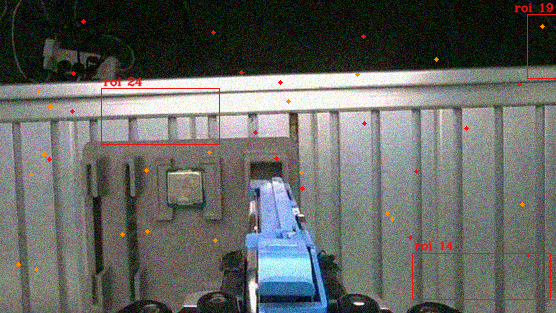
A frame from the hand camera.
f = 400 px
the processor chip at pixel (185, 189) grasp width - 3 centimeters.
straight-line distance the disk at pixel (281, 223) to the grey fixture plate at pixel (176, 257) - 26 centimeters.
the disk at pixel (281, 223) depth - 16 centimeters.
